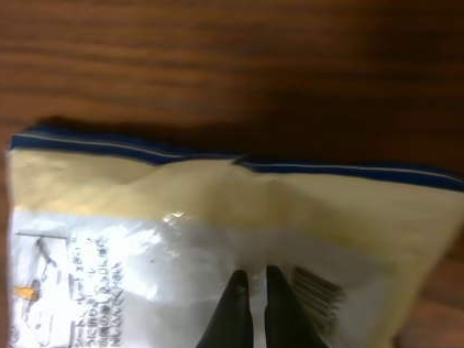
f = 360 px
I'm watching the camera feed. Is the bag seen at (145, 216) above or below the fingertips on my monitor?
In the picture, the bag seen at (145, 216) is above the fingertips.

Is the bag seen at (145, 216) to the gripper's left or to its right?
Aligning the TCP with the bag seen at (145, 216) requires a shift to the left.

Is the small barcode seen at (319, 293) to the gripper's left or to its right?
Aligning the TCP with the small barcode seen at (319, 293) requires a shift to the right.

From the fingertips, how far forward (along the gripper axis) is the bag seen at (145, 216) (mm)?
Moving straight along its axis, the tool tip reaches the level of the bag seen at (145, 216) after 17 millimetres.

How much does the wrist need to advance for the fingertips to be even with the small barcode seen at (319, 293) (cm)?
The forward offset of the small barcode seen at (319, 293) from the gripper's fingertips along the tool axis is 1.2 centimetres.

